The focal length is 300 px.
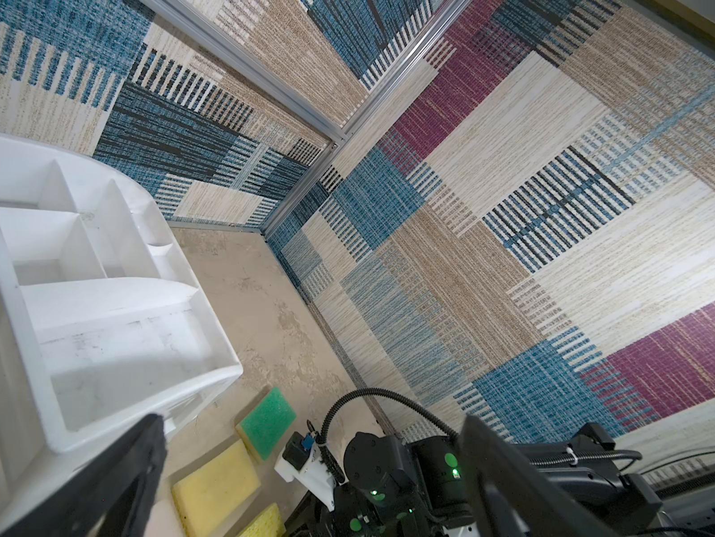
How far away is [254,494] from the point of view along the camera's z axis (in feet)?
1.473

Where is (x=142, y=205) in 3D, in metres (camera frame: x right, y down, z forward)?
(-0.250, -0.069, 0.314)

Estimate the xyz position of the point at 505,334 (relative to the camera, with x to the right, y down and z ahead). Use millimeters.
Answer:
(346, 145, 782)

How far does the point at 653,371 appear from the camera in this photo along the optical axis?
2.287 feet

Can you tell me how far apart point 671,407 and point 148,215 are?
0.981m

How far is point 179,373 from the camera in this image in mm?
257

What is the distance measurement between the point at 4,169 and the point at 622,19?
991mm

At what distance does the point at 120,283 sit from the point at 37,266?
7.4 centimetres

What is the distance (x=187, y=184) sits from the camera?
2.075 ft

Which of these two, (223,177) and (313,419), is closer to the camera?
(313,419)

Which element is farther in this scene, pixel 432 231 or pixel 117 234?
pixel 432 231

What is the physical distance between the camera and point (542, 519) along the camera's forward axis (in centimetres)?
7.0

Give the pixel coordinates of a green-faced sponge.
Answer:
(267,421)

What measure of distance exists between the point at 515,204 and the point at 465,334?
0.318 meters

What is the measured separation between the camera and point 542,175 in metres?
0.728

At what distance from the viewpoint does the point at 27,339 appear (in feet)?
0.451

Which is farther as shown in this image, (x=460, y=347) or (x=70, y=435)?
(x=460, y=347)

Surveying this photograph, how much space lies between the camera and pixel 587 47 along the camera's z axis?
680 mm
